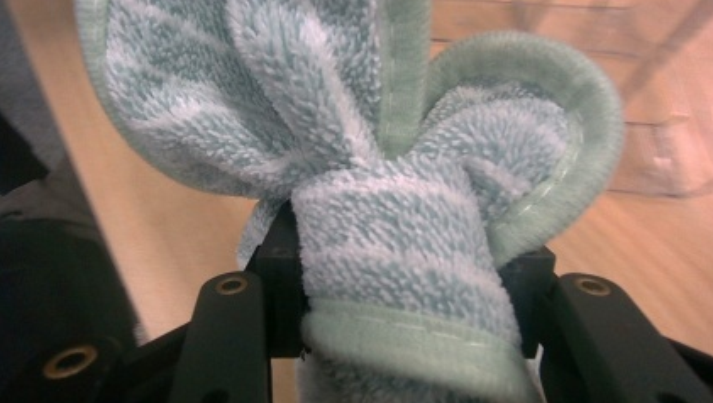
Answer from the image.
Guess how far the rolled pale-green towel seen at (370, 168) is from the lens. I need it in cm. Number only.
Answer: 7.2
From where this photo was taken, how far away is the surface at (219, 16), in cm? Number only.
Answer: 7.1
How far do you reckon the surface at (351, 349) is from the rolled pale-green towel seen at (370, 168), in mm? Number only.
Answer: 33
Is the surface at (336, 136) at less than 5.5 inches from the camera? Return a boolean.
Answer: true
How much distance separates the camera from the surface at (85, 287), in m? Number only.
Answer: 0.247
